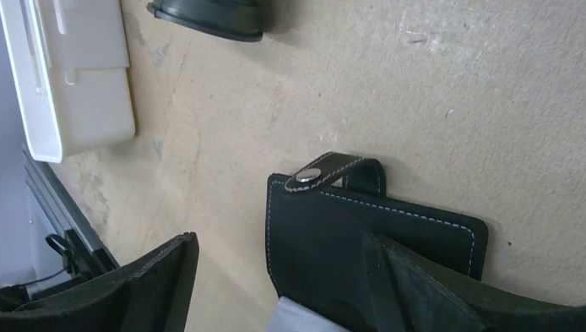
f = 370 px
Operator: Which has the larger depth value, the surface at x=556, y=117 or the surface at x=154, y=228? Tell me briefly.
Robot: The surface at x=154, y=228 is the farther one.
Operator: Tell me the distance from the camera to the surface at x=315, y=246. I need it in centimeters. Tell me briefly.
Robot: 18.2 centimeters from the camera.
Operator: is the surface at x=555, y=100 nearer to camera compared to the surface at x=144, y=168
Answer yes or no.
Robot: yes
